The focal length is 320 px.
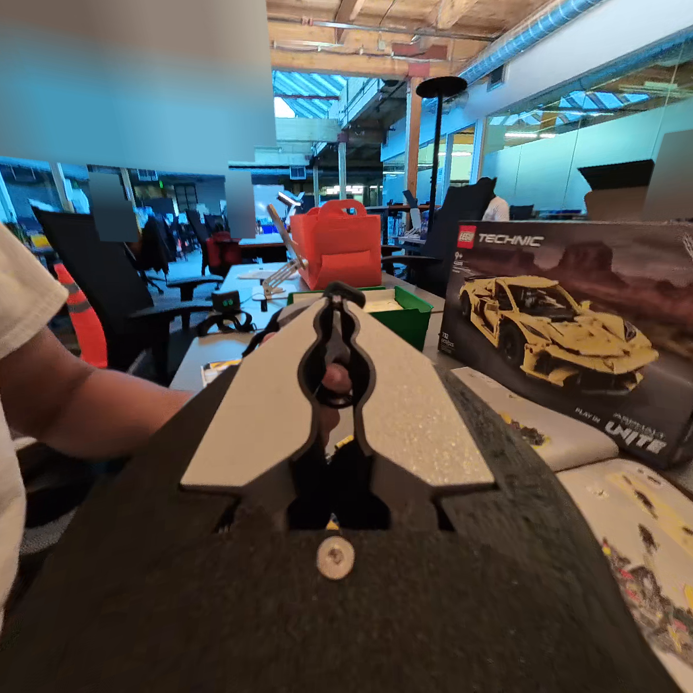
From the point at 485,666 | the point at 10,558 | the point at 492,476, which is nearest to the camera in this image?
the point at 485,666

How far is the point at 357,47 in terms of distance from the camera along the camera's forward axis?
4.356 m

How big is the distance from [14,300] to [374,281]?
103.7 cm

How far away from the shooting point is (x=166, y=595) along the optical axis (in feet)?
0.152

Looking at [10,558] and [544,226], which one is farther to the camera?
[544,226]

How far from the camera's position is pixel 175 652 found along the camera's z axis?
42 mm

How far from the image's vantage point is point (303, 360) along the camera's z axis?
0.097m

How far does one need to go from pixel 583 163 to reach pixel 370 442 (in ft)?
17.325

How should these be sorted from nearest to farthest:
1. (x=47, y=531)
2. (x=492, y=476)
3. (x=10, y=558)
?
(x=492, y=476), (x=10, y=558), (x=47, y=531)

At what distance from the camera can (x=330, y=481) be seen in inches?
13.07

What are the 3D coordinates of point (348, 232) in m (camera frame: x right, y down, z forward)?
(0.006, -0.401, 1.112)

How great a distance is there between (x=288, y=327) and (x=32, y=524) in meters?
0.493

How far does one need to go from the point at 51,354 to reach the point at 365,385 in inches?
16.43

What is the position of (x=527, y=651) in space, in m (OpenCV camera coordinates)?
(0.023, 0.039, 0.042)

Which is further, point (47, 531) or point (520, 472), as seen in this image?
point (47, 531)

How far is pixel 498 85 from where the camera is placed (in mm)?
4833

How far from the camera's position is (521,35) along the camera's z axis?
3299mm

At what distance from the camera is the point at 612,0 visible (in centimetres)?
327.4

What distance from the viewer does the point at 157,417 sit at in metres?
0.369

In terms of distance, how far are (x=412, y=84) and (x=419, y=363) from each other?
6.236 meters

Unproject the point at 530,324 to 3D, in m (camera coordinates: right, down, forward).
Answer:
(0.279, -0.035, 0.490)

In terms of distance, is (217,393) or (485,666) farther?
(217,393)

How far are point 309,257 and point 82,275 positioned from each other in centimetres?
69.6
